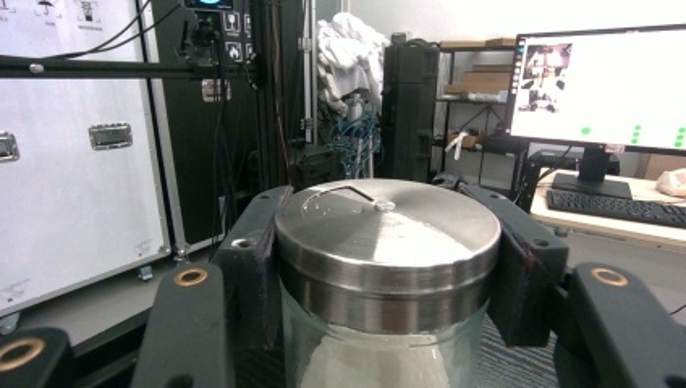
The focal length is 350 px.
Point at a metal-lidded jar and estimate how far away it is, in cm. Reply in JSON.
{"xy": [387, 243], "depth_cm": 7.1}
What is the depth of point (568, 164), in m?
2.047
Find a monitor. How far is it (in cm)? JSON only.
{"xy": [596, 101], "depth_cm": 109.3}
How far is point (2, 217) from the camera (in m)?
1.295
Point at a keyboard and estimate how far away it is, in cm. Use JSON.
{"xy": [646, 212], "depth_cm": 96.4}
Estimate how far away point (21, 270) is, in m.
1.376
